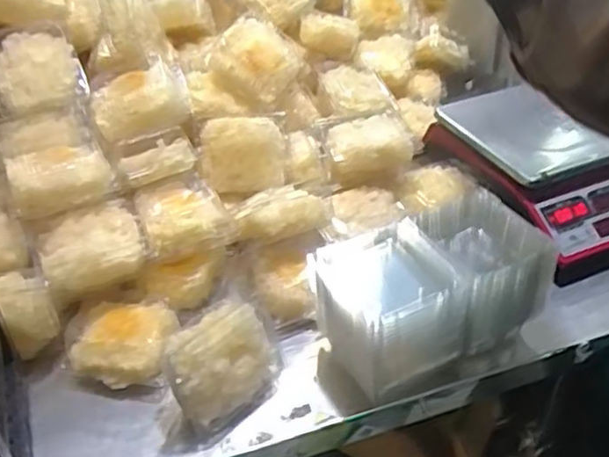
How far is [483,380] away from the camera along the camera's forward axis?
0.764 m

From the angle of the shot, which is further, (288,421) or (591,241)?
(591,241)

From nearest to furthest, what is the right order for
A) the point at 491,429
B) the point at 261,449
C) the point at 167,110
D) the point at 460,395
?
the point at 261,449
the point at 460,395
the point at 167,110
the point at 491,429

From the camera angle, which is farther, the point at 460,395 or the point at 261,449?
the point at 460,395

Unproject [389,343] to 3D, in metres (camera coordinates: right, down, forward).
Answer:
(0.085, 0.114, 0.675)

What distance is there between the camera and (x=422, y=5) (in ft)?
4.361

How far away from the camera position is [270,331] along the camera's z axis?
2.641 ft

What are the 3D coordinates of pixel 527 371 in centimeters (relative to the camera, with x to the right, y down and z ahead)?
(26.0, 16.6, 79.2)

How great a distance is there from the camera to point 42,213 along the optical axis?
2.582ft

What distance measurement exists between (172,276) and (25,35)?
394 millimetres

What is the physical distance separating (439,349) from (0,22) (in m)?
0.724

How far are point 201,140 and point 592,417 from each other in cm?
63.6

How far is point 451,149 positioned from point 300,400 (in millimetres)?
477

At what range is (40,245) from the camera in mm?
789

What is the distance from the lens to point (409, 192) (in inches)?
37.70

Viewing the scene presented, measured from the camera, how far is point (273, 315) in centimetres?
79.8

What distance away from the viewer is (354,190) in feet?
3.082

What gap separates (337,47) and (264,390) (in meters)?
0.614

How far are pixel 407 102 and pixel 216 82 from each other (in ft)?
1.147

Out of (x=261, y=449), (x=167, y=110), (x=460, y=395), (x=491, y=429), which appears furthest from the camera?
(x=491, y=429)

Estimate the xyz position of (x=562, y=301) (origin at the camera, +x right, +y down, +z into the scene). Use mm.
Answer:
(322, 90, 848)

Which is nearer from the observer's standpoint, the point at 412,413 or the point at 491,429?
the point at 412,413

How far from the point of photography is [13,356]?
0.698m
